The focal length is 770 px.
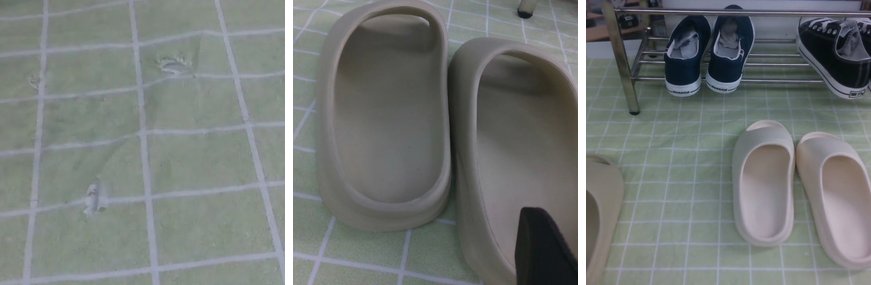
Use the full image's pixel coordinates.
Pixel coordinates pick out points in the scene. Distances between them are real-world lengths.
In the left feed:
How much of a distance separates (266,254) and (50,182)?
101 mm

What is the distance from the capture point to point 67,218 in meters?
0.318

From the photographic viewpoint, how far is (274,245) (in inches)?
11.64

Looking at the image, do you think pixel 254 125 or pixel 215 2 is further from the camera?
pixel 215 2

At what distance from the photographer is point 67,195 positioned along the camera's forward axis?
329mm

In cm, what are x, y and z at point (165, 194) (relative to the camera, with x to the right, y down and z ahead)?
(1.0, 2.2, 32.4)

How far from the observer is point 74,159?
0.347 meters

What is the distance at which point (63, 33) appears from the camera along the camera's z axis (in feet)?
1.394

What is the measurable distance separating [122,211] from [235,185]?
0.049m

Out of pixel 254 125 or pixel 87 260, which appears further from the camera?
pixel 254 125

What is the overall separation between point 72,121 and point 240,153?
0.082 metres

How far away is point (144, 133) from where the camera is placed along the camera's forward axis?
0.356m

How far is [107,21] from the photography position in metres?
0.430

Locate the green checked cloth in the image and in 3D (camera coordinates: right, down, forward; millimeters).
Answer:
[237,209], at (39, 27, 313)

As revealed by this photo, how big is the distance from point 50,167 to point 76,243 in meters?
0.049

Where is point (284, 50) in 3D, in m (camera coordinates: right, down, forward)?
(0.072, -0.047, 0.394)

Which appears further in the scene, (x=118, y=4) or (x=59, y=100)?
(x=118, y=4)

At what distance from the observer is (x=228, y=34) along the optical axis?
411 mm
